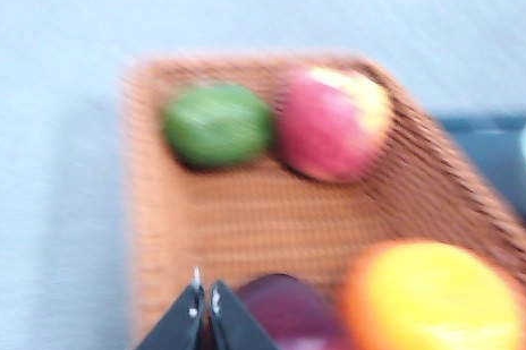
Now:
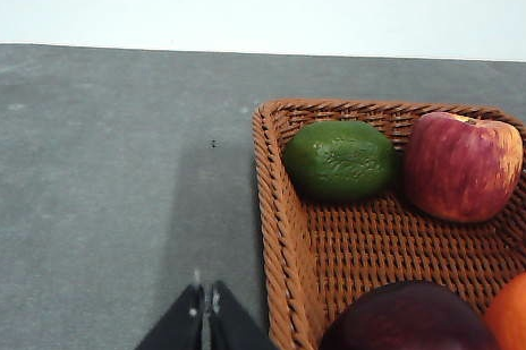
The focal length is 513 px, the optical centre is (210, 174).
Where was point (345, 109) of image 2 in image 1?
[224, 69]
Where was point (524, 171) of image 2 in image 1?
[391, 128]
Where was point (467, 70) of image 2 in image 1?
[353, 0]
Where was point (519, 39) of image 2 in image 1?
out of view
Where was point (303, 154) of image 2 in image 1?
[181, 127]
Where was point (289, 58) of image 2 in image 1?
out of view
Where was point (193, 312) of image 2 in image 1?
on the gripper
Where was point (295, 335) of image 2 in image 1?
out of view
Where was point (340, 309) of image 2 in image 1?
hidden
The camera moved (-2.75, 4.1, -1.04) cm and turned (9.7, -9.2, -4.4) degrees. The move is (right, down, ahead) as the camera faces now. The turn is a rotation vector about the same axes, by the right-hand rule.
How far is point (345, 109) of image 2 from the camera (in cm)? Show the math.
Same point in image 1: (224, 69)
Lens distortion: small
Without the rotation = (224, 69) rotated by (-9.7, 9.2, 4.4) degrees = (311, 161)
Disparity in y = 161 - 109 = 52 px
Pixels from centre = 161 - 174 = -13 px
Depth = (focal length * move down - pixels from centre * move ahead) / disparity = (513 * 4.1 - (-13) * (-1.04)) / 52 = (2103.3 - 13.52) / 52 = 2089.78 / 52 = 40.2 cm
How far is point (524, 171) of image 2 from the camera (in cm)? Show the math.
Same point in image 1: (391, 128)
Lens distortion: small
Without the rotation = (391, 128) rotated by (-9.7, 9.2, 4.4) degrees = (490, 233)
Disparity in y = 233 - 171 = 62 px
Pixels from centre = 233 - 174 = 59 px
Depth = (focal length * move down - pixels from centre * move ahead) / disparity = (513 * 4.1 - 59 * (-1.04)) / 62 = (2103.3 - (-61.36)) / 62 = 2164.66 / 62 = 34.9 cm
